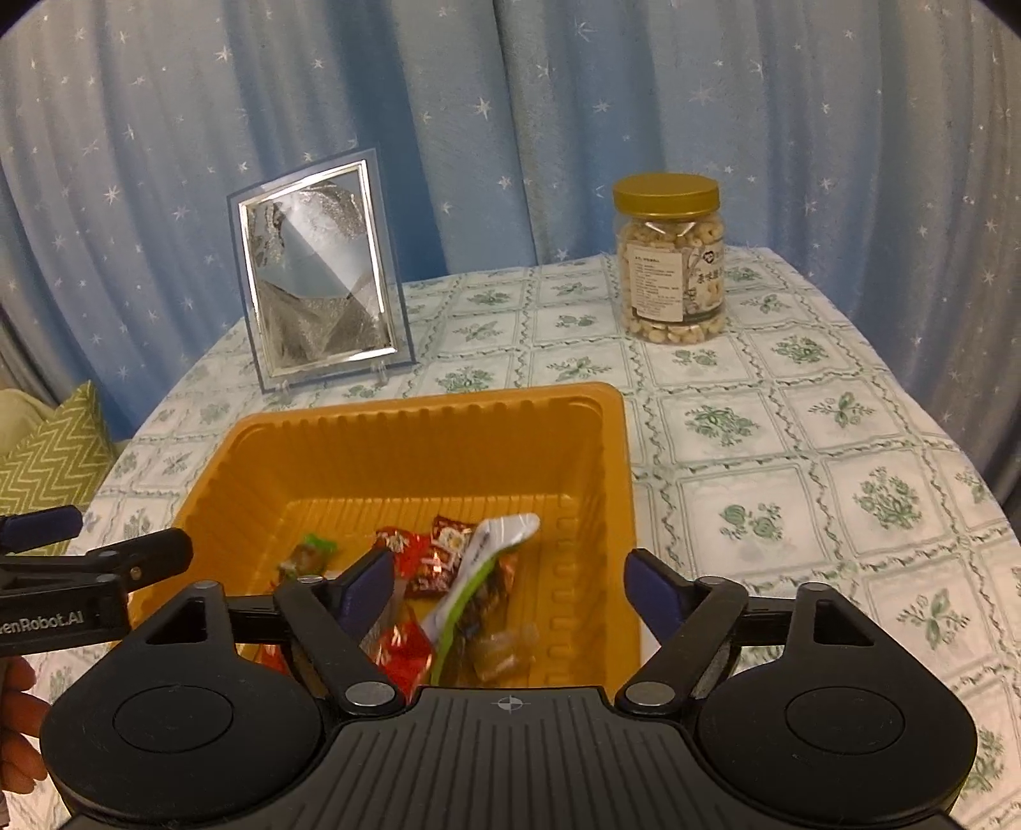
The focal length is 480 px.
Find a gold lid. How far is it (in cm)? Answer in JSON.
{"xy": [646, 194], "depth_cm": 33.8}
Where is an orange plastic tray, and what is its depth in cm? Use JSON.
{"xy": [338, 474], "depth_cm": 31.9}
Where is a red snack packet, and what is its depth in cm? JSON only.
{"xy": [438, 569], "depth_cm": 25.6}
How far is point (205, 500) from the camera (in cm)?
26.9
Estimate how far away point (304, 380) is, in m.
0.449
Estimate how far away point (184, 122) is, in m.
0.495
